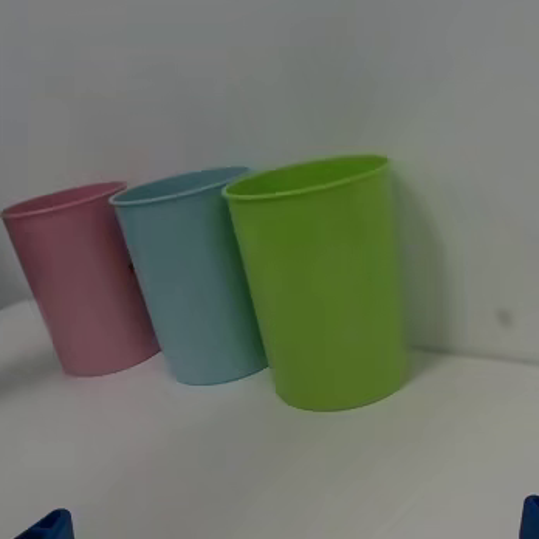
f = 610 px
If the goal is to get the pink bin at pixel (76, 262) nearer the photo's vertical midline, should I tap its left or right side?
left

Does a leftward nudge carry the pink bin at pixel (76, 262) toward the centre or away from the centre of the image?
away from the centre

